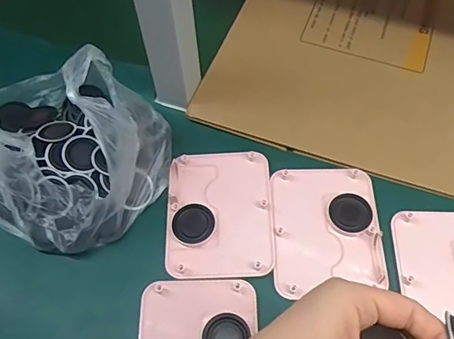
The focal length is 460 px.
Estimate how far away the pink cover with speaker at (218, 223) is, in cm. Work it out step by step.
Endpoints: (218, 153), (218, 278)
Actual size: about 11.6 cm
Apparent size = 278 - 153 = 125 px
Distance from the camera = focal length * actual size / apparent size = 460 * 11.6 / 125 = 42.7 cm
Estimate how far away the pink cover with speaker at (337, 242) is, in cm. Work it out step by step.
Endpoints: (296, 169), (296, 300)
Actual size: about 11.9 cm
Apparent size = 300 - 169 = 131 px
Distance from the camera = focal length * actual size / apparent size = 460 * 11.9 / 131 = 41.8 cm
